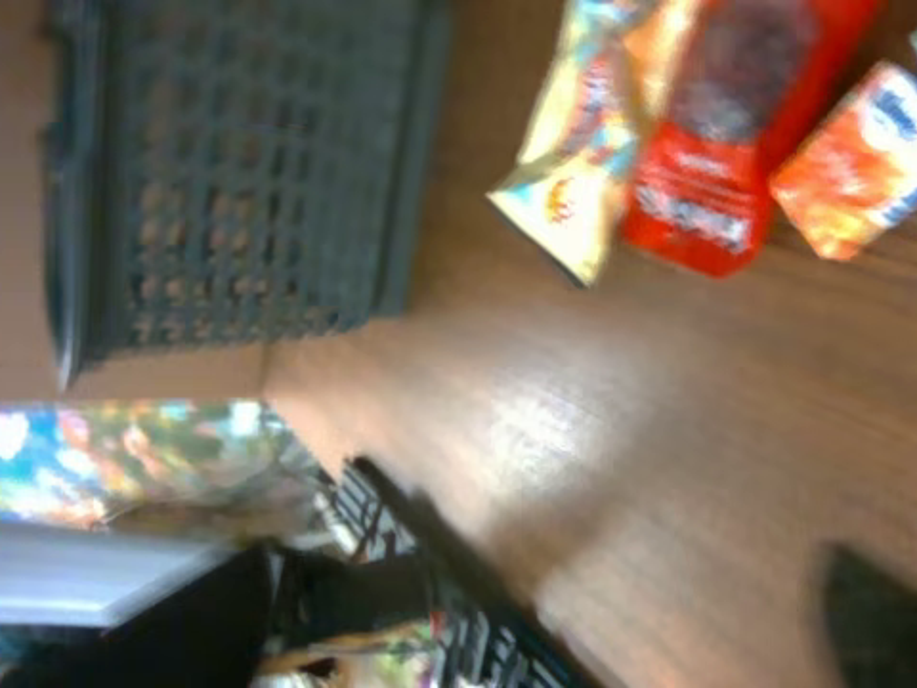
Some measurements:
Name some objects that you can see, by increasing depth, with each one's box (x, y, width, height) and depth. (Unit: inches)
- red snack package: [623, 0, 258, 277], 12.2 in
- gray plastic basket: [44, 0, 405, 388], 18.5 in

